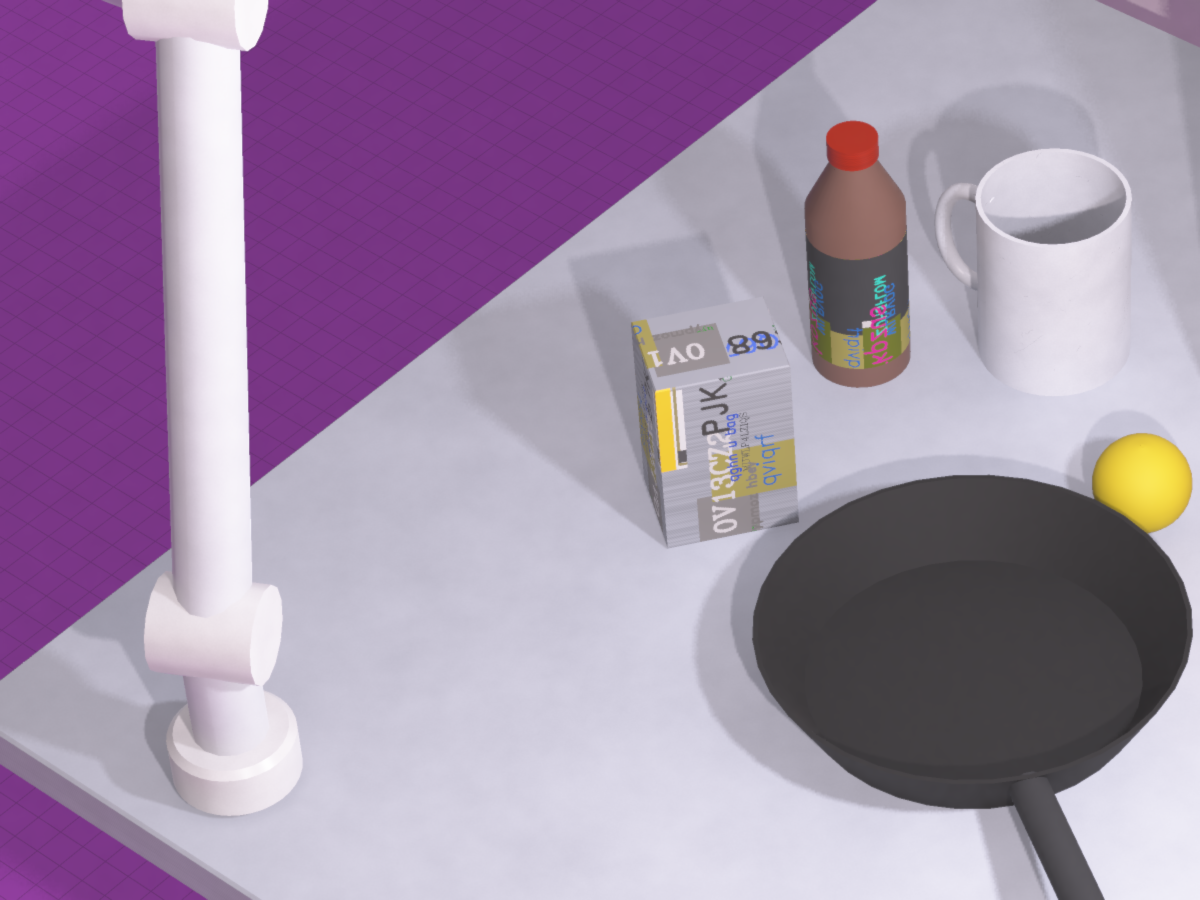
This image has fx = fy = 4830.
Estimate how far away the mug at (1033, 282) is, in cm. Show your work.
Physical size ≈ 14.2 cm
Opposite edges: (1033, 151), (1033, 393)
Size in the image = 393 - 151 = 242 px
Distance = focal length × physical size / size in the image = 4830 × 14.2 / 242 = 283.4 cm
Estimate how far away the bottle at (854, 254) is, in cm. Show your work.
Physical size ≈ 5.8 cm
Opposite edges: (807, 256), (907, 252)
Size in the image = √((907 - 807)² + (256 - 252)²) = 100 px
Distance = focal length × physical size / size in the image = 4830 × 5.8 / 100 = 280.1 cm
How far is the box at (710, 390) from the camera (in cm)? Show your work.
Physical size ≈ 13.4 cm
Opposite edges: (695, 310), (738, 533)
Size in the image = √((738 - 695)² + (533 - 310)²) = 227 px
Distance = focal length × physical size / size in the image = 4830 × 13.4 / 227 = 285.1 cm
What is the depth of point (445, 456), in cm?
283.2
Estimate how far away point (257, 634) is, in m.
2.555
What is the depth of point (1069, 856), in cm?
248.7
